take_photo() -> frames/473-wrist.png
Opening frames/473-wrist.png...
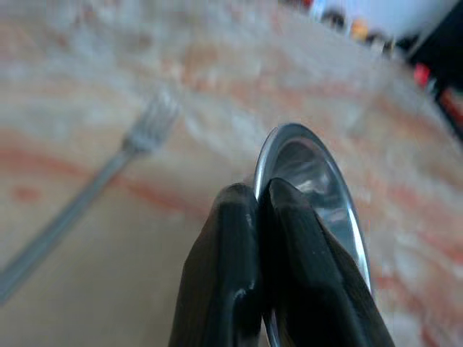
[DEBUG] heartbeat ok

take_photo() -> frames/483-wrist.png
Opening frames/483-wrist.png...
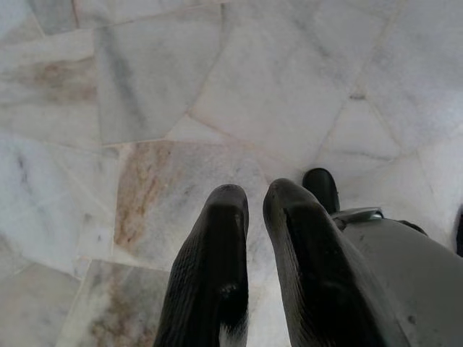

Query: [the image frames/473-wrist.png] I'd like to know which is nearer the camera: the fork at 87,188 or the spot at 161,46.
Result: the fork at 87,188
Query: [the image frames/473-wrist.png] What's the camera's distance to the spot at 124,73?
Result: 25.3 centimetres
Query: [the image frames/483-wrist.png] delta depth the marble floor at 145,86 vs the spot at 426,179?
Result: 11.7 centimetres
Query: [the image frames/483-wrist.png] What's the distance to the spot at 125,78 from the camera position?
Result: 75.6 centimetres
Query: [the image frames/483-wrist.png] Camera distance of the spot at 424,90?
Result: 63.0 centimetres
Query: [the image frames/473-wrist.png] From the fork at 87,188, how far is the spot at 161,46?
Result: 21.0 centimetres
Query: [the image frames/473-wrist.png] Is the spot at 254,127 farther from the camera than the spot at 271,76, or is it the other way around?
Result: the spot at 271,76
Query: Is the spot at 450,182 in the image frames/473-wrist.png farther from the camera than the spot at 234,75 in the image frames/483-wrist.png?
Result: no
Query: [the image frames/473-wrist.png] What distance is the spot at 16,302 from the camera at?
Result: 11.6 centimetres
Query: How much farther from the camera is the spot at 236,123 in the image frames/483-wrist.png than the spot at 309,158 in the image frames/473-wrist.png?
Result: 52.7 centimetres
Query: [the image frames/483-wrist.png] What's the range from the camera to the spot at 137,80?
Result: 75.0 centimetres
